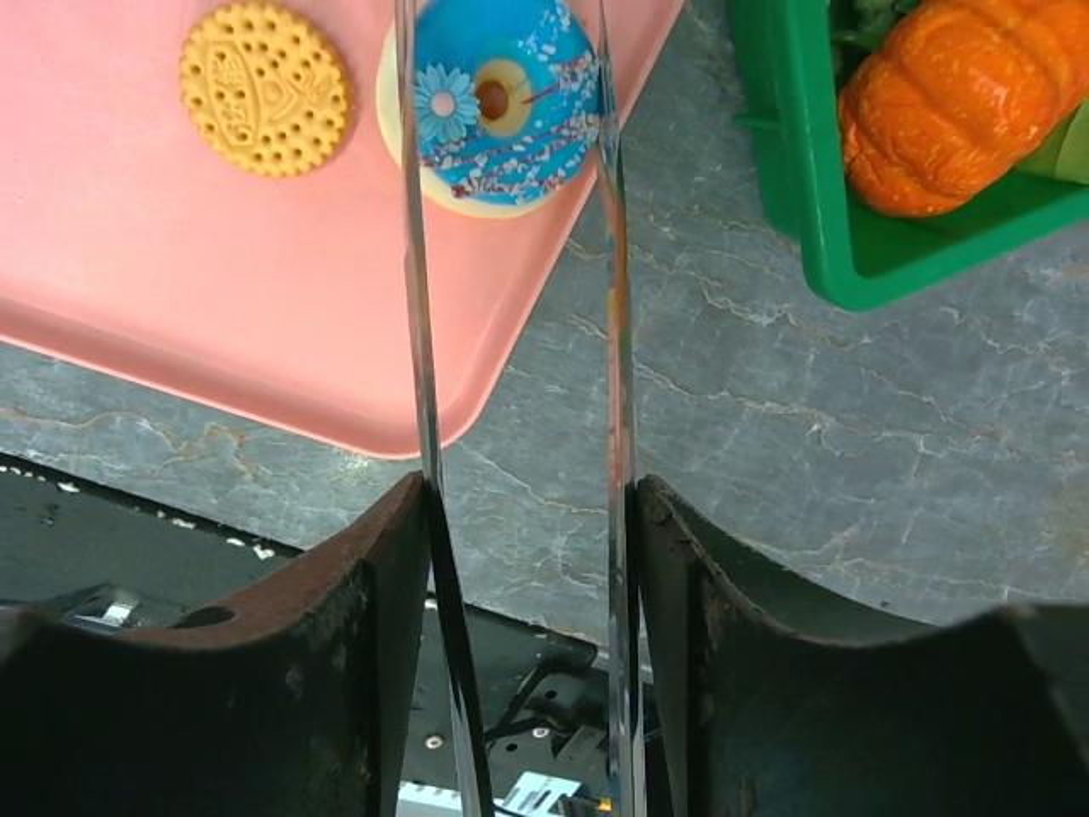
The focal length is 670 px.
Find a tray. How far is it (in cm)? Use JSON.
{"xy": [172, 271], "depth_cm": 22.2}
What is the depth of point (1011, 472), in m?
0.353
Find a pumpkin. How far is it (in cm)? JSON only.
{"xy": [965, 85], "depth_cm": 17.5}
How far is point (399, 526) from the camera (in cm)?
11.2
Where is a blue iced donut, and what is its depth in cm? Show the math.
Position in the image: (504, 92)
Opposite edges: (414, 104), (598, 104)
Size in the image = 598 − 414 = 184 px
Physical size ≈ 5.5 cm
Depth = focal length × physical size / size in the image = 670 × 5.5 / 184 = 20.0 cm
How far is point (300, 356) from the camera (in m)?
0.243
